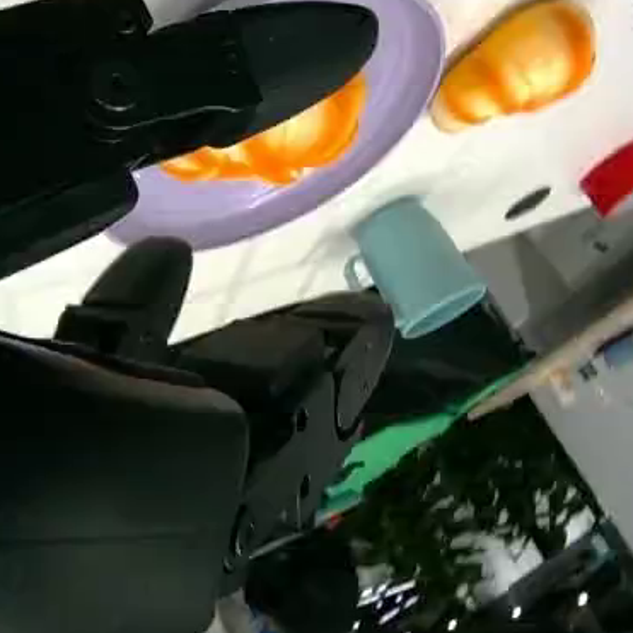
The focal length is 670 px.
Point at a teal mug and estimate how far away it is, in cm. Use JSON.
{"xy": [420, 273], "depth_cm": 52.4}
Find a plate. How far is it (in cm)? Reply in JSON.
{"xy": [207, 214], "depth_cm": 39.8}
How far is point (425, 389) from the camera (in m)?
1.10
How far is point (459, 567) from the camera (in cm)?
403.1
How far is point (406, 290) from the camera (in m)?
0.53
